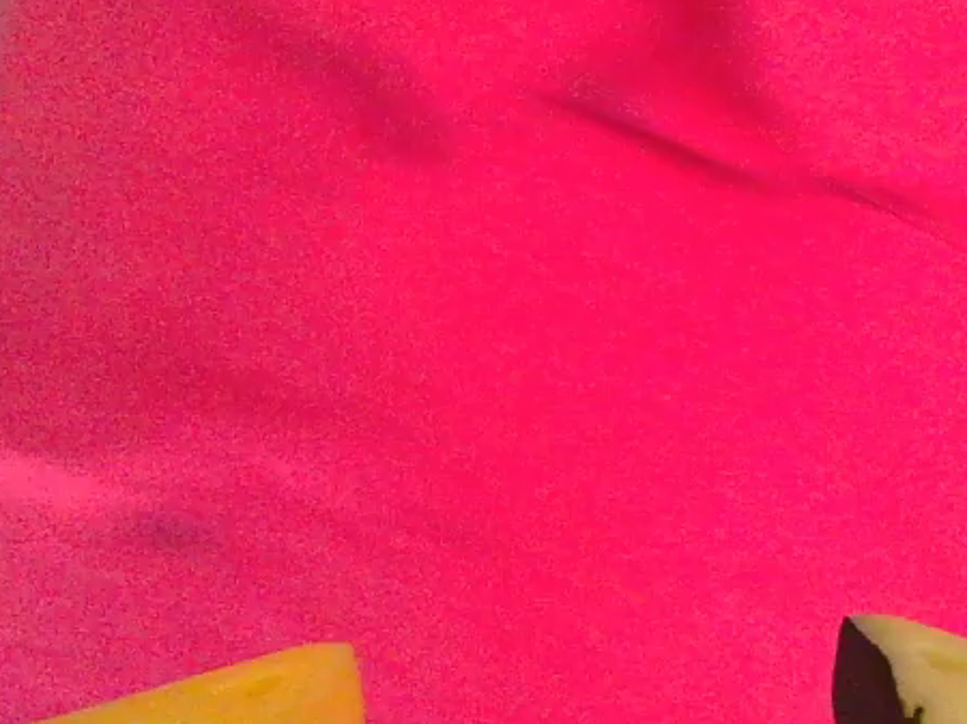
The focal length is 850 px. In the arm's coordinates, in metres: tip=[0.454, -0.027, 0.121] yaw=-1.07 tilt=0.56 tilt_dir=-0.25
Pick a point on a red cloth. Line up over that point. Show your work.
Red cloth: pixel (559, 271)
Where the gripper would land: (414, 483)
Offset right in the image ≈ 0.035 m
Offset up in the image ≈ 0.048 m
Image right, in the arm's axes = (cos(yaw), sin(yaw)) = (cos(-1.07), sin(-1.07)) = (0.480, -0.877)
Image up, in the arm's axes = (-sin(yaw), cos(yaw)) = (0.877, 0.480)
Move = offset right · image right + offset up · image up = 0.035 · (0.480, -0.877) + 0.048 · (0.877, 0.480) = (0.059, -0.008) m
Target = tip + move = (0.454, -0.027) + (0.059, -0.008) = (0.513, -0.035) m
Distance to move = √(0.059² + (-0.008)²) = 0.060 m
Already lined up (within 0.02 m)? 0.060 ≥ 0.02, so no
